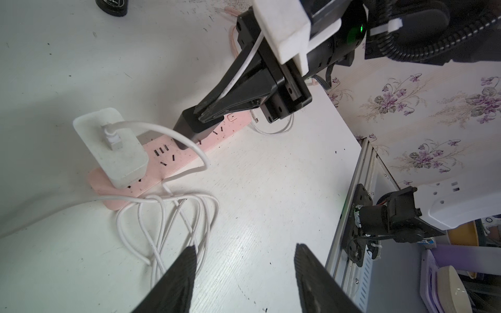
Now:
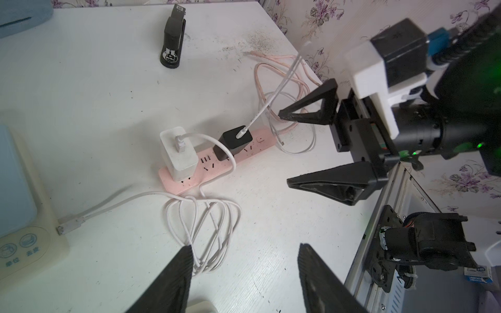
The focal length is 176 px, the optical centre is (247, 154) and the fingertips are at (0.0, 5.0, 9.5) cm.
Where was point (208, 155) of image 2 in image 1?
[164, 144]
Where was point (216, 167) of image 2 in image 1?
[178, 159]
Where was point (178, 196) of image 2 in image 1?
[135, 198]
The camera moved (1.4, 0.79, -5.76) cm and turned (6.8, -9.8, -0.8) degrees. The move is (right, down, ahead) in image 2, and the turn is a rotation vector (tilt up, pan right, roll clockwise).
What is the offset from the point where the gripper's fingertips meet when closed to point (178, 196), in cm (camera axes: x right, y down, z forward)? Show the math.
Same point in image 1: (135, 198)
Lens distortion: small
With the camera's turn undone = (135, 198) rotated by (-6.8, 9.8, 0.8) degrees = (170, 215)
Shift in y = 215 - 196 = 19 px
Pixels from centre = 215 - 154 = 61 px
Depth = (focal length * move down - pixels from centre * move ahead) / shift = (176 * 0.79 - 61 * (-5.76)) / 19 = (139.04 - (-351.36)) / 19 = 490.4 / 19 = 25.8 cm
Right of the camera ≈ -10.2 cm
Down from the camera ≈ 5.9 cm
Offset = (right, down, depth) - fingertips = (-10.2, 5.9, 25.8) - (0.0, 5.0, 9.5) = (-10.2, 0.9, 16.3) cm
If I closed now, would that point be between the fingertips? no
